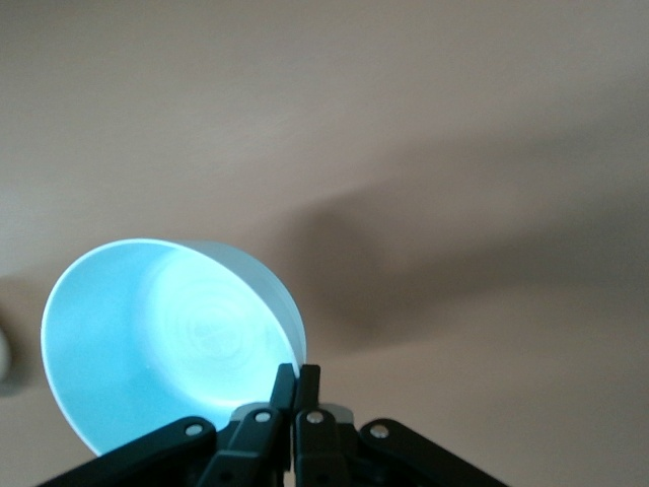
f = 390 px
What's the depth to the point at (x=554, y=112)?
=> 23.9 cm.
distance from camera to the point at (x=16, y=357)?
=> 38.4 cm.
Which is at less depth: the point at (x=388, y=440) or the point at (x=248, y=99)?
=> The point at (x=388, y=440).
What is the depth value of the point at (x=420, y=350)?
=> 30.0 cm.
Please report the distance between the lens and the point at (x=261, y=144).
=> 28.0 cm.
From where this photo was taken, how far away is the point at (x=172, y=133)?
=> 29.0 cm.
Length of the straight line joining the point at (x=554, y=112) and the point at (x=388, y=440)?
=> 22.6 cm.
